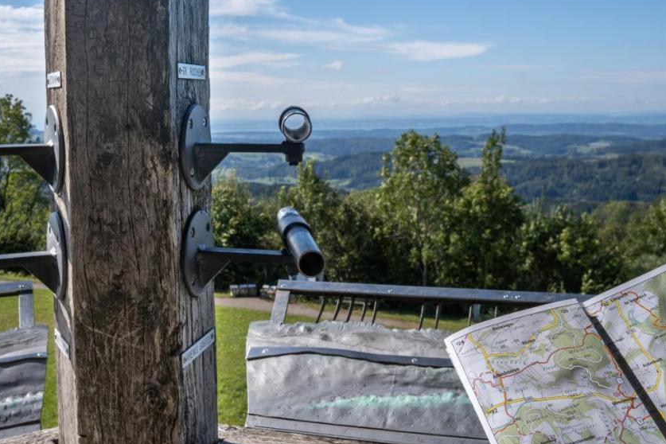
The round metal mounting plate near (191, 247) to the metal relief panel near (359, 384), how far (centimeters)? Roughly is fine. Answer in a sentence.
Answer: The direct distance between the round metal mounting plate near (191, 247) and the metal relief panel near (359, 384) works out to 55 cm.
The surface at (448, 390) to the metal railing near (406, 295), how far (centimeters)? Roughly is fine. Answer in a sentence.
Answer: The direct distance between the surface at (448, 390) and the metal railing near (406, 295) works out to 29 cm.
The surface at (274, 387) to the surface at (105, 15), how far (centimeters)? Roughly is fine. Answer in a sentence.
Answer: The direct distance between the surface at (274, 387) and the surface at (105, 15) works out to 90 cm.
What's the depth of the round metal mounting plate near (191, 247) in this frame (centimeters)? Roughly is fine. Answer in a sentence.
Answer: From the lens, the round metal mounting plate near (191, 247) is about 178 cm away.
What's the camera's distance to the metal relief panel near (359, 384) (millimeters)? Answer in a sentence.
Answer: The camera sees the metal relief panel near (359, 384) at a depth of 2079 mm.
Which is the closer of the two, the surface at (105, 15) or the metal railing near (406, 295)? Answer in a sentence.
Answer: Of the surface at (105, 15) and the metal railing near (406, 295), the shallower in depth is the surface at (105, 15).
